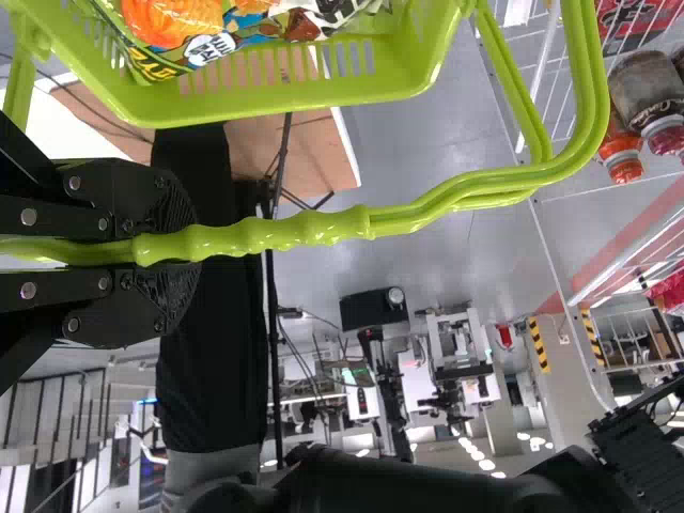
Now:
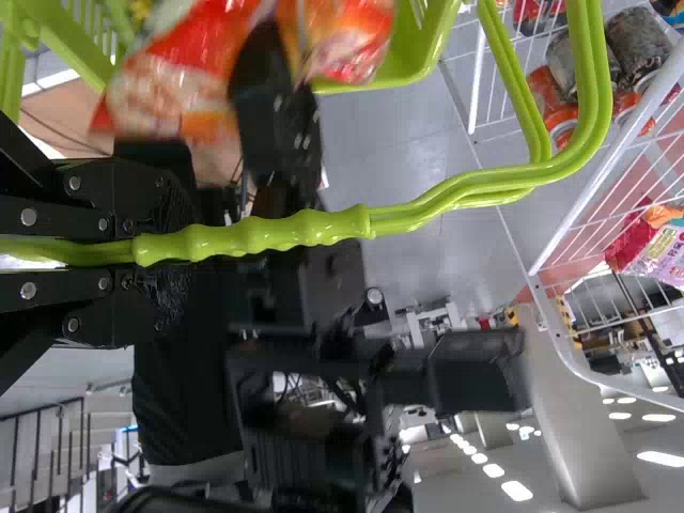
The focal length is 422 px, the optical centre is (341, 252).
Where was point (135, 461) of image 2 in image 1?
[149, 434]
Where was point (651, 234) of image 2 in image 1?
out of view
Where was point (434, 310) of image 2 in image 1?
[454, 314]
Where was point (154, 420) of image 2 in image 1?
[174, 405]
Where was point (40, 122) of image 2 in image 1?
[86, 106]
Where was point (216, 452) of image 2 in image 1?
[232, 443]
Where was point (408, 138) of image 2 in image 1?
[445, 142]
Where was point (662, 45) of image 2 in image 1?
out of view
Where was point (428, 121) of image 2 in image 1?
[467, 126]
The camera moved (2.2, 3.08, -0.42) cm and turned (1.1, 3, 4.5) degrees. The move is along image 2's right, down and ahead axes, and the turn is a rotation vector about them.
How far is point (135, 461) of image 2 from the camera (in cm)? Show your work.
In image 1: (149, 434)
Lens distortion: small
With the camera's turn undone = (149, 434) rotated by (-1.1, -3, -4.5) degrees = (136, 464)
Disparity in y = 464 - 461 = 3 px, too small to triangulate
Estimated depth ≈ 599.0 cm
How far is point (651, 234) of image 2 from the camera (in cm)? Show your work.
In image 1: out of view, so can't triangulate
Estimated depth ≈ 49.1 cm
